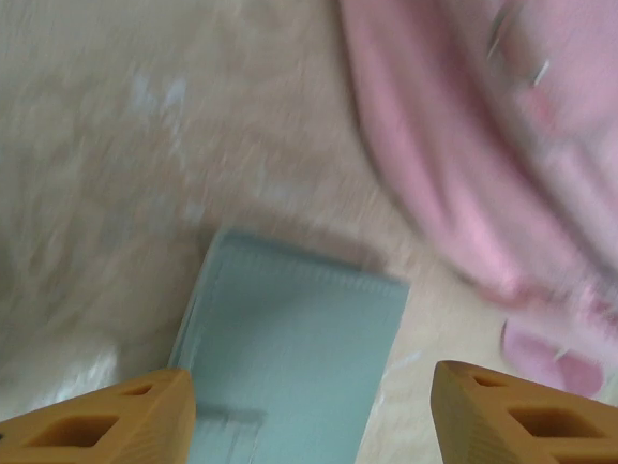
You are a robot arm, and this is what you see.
Does the point at (510, 5) or the point at (461, 215) sit farther from the camera? the point at (461, 215)
Tell me the distance from the viewpoint to the point at (25, 66). Give it in mm. 93 millimeters
distance camera the point at (8, 340)
Give it in mm. 99 millimeters
camera to the point at (48, 367) distance pls
Give it in mm. 104 millimeters
what's the real distance the point at (25, 66) to the point at (461, 215)
Give it in mm. 125 millimeters
